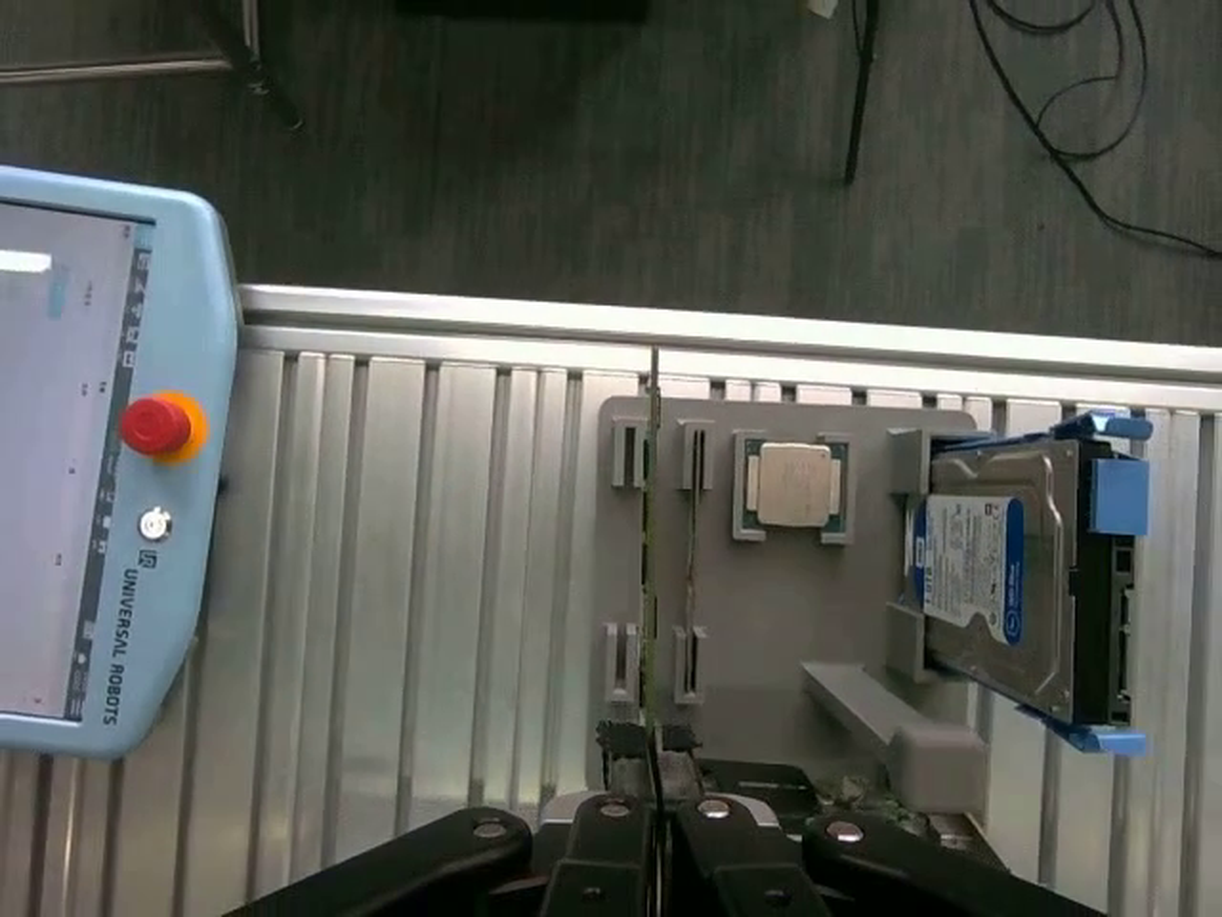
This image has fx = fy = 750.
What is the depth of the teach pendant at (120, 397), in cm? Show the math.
Real span ≈ 29.4 cm
Edges: (120, 184), (120, 755)
Apparent span = 755 − 184 = 571 px
Depth = focal length × real span / apparent span = 750 × 29.4 / 571 = 38.6 cm
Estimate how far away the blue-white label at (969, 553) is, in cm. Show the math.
Real span ≈ 5.8 cm
Edges: (967, 626), (972, 496)
Apparent span = √((972 − 967)² + (626 − 496)²) = 130 px
Depth = focal length × real span / apparent span = 750 × 5.8 / 130 = 33.5 cm
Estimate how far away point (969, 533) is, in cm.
33.7
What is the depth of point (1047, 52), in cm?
130.4
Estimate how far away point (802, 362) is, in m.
0.423
